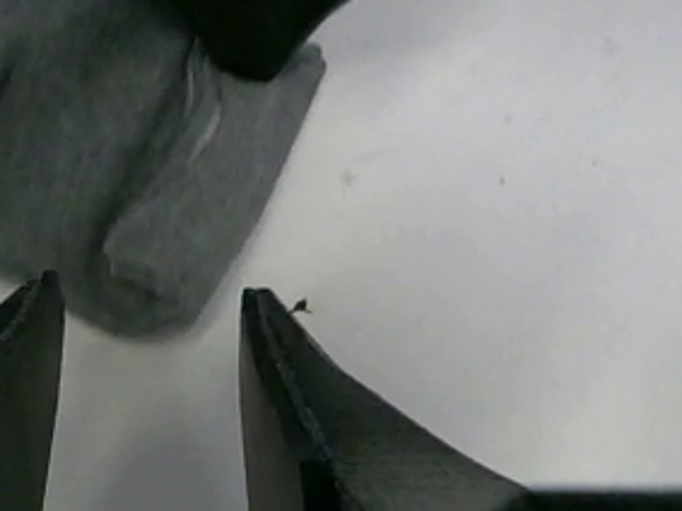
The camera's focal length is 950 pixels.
In camera coordinates, point 54,488 has a depth of 19.3 cm.
Between point 100,398 and point 500,283, the one that comes first in depth is point 100,398.
When point 680,15 and point 562,324 are compared by camera distance, the farther is point 680,15.
In camera coordinates, point 247,181 has a depth of 21.4 cm.
The Euclidean distance from point 562,324 to point 54,488 measures 13.6 cm.
The z-distance from the camera to point 256,215 is 21.9 cm.
The 3D distance between point 256,215 and point 500,283 comes to 7.0 cm.
